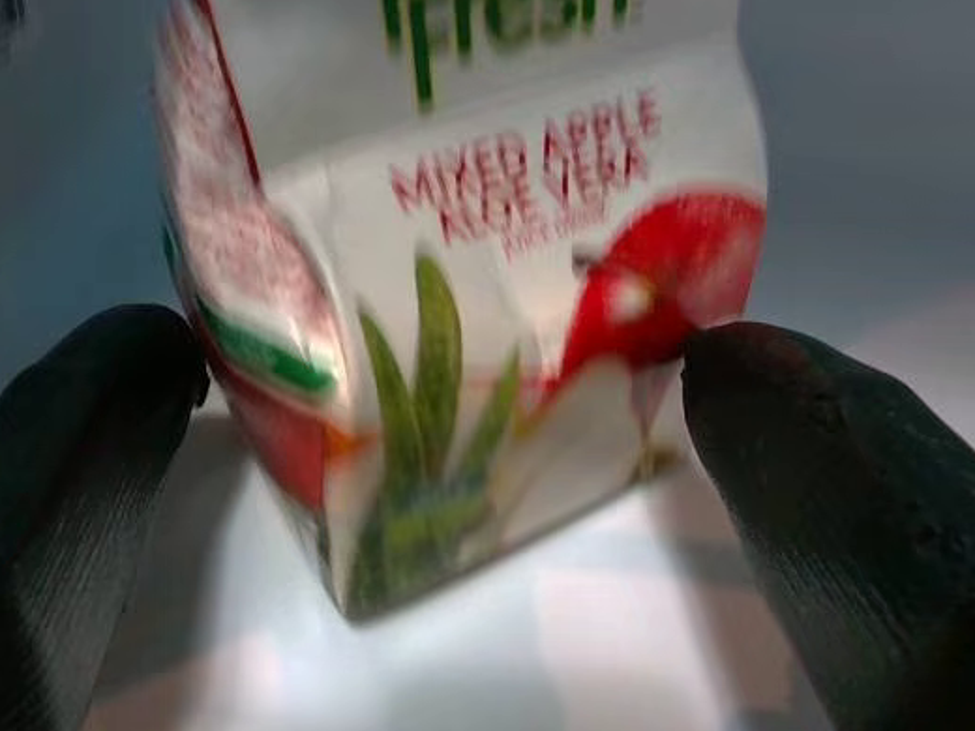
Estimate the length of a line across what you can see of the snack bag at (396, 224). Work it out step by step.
Actual span ~ 7.4 cm
Endpoints: (171, 224), (764, 224)
Span in pixels = 764 - 171 = 593 px
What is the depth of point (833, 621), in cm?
6.9
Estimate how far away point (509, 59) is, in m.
0.08
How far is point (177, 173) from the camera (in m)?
0.08
